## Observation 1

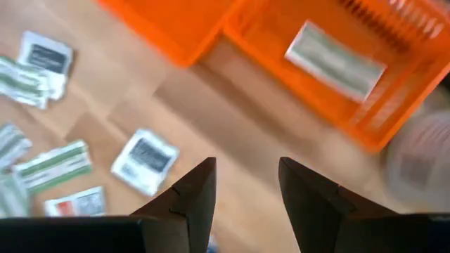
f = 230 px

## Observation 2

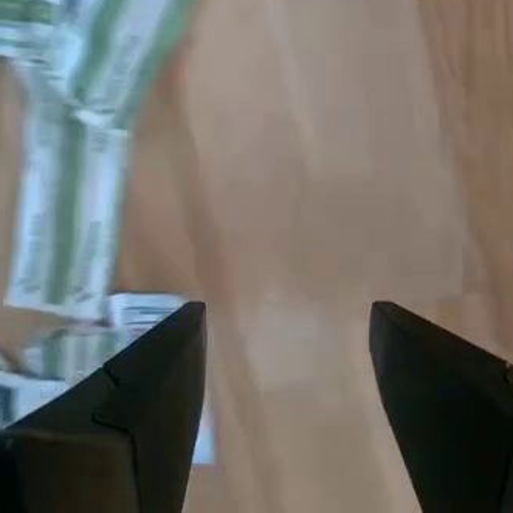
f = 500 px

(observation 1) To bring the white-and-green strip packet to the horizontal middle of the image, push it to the left.
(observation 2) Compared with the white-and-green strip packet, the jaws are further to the right in the image.
